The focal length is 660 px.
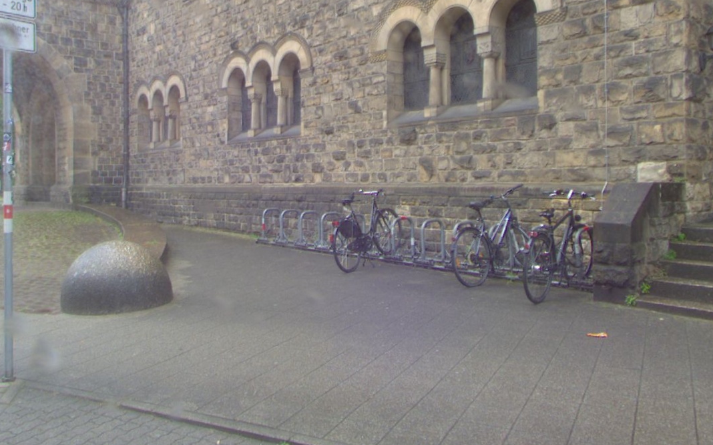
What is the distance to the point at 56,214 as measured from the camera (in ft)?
56.3

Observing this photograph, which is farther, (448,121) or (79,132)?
(79,132)

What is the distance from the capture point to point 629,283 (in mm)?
7057

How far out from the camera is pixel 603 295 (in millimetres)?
7320

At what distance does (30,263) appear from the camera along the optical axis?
1026cm

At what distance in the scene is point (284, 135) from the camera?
44.2ft

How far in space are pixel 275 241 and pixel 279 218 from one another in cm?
49

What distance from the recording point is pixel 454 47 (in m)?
10.7

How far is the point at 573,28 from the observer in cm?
870

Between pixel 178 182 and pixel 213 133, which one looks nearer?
pixel 213 133

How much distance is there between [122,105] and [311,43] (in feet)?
30.4

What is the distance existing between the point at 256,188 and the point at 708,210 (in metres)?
8.62

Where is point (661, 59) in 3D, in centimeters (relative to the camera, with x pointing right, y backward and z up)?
(348, -795, 182)

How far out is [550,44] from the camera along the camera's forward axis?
8.97 meters

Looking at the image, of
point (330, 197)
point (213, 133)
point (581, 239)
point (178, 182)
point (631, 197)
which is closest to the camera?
point (631, 197)

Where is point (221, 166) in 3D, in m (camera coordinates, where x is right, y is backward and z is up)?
(-3.26, -15.50, 1.28)

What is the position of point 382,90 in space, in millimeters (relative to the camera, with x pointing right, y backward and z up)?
(426, -11284, 2181)

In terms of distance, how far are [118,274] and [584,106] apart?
6.05m

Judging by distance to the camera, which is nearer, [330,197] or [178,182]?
[330,197]

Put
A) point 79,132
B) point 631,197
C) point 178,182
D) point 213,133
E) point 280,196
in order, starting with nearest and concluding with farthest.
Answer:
point 631,197
point 280,196
point 213,133
point 178,182
point 79,132

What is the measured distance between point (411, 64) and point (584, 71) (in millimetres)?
3434

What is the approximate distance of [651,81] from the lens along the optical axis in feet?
26.6

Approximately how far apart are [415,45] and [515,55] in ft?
6.56
